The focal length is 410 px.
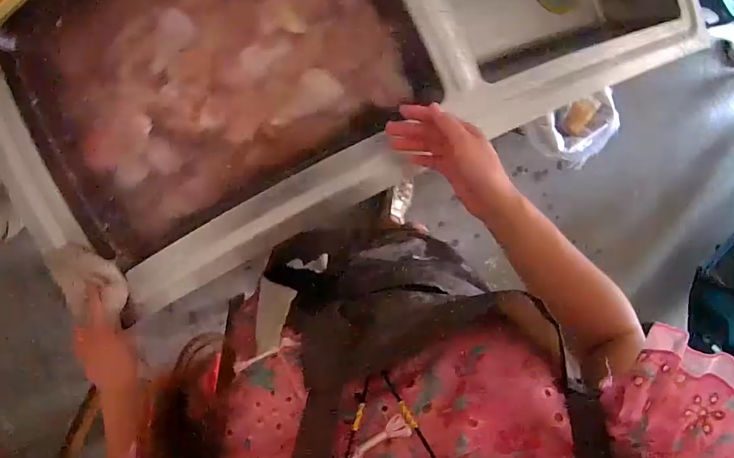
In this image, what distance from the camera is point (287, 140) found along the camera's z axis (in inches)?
21.18

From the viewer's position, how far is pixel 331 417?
0.214 m

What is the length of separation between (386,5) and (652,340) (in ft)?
1.809

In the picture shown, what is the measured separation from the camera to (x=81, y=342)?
1.391 feet

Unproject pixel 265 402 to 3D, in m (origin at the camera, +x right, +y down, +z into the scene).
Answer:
(-0.062, 0.106, 0.231)

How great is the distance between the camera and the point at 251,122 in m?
0.522

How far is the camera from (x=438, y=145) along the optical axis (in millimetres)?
420

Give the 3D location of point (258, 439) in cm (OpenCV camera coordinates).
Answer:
(-6.3, 12.2, 21.2)

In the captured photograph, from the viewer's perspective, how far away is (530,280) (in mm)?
362

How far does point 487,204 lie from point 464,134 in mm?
68

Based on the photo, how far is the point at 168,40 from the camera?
1.577 ft

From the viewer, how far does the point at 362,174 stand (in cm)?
51.6

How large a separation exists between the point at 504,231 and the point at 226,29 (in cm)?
43.0

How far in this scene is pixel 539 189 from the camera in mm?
1469

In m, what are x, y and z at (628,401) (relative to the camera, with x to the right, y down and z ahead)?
(0.147, 0.092, 0.180)

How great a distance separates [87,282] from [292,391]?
0.370 metres
